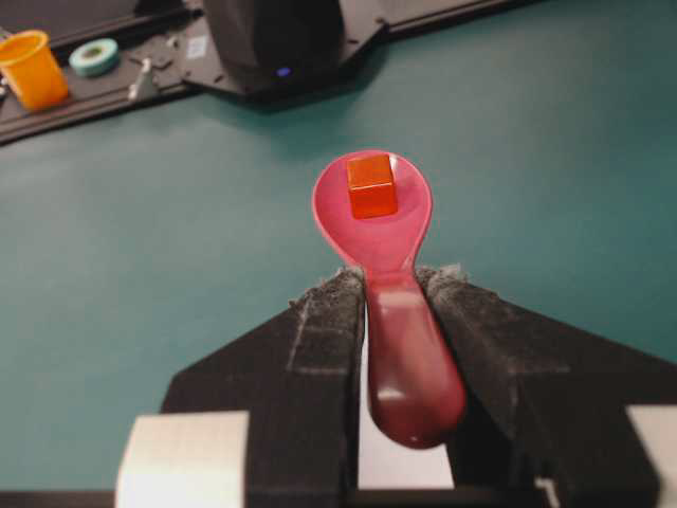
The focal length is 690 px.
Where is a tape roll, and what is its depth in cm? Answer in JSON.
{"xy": [96, 55], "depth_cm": 72.9}
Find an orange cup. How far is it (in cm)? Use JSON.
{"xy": [32, 69], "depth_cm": 64.9}
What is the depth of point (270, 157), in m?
0.549
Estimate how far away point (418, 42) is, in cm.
62.0
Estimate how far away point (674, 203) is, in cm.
43.4
